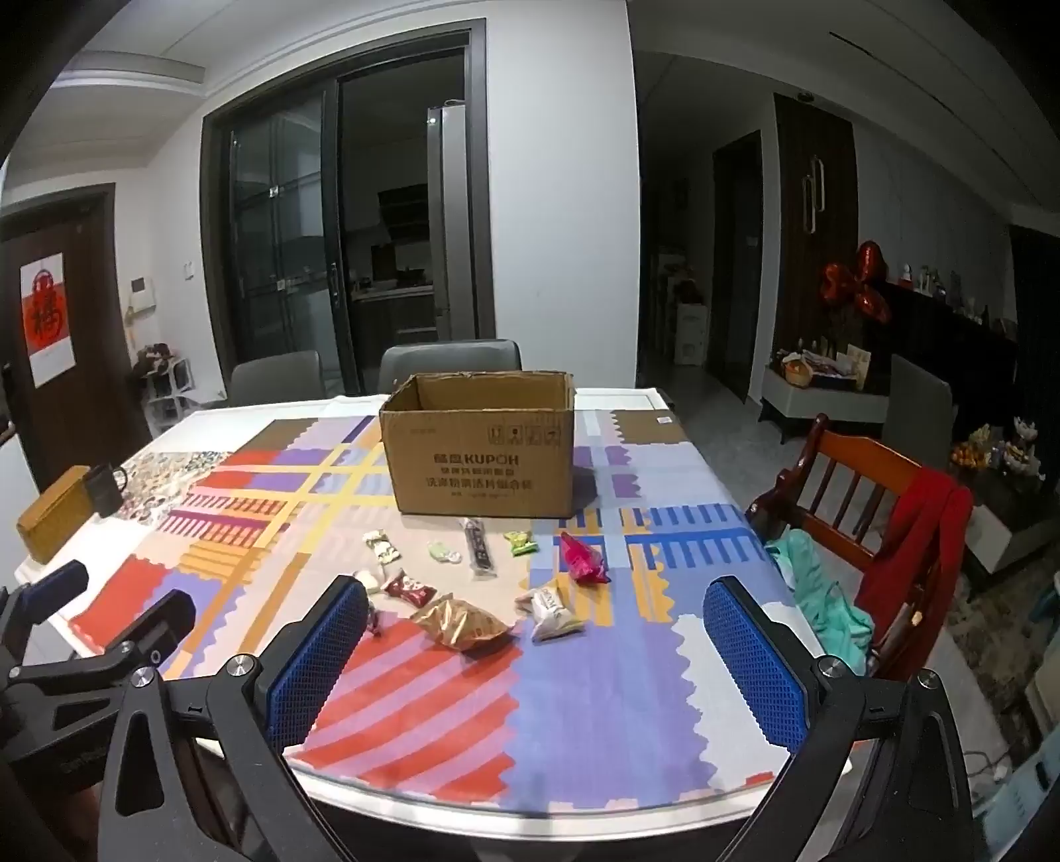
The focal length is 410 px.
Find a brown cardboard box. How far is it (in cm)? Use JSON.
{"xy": [472, 444], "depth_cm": 47.0}
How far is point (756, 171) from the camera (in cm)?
207.0
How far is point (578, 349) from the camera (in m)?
1.659
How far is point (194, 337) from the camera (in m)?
1.619
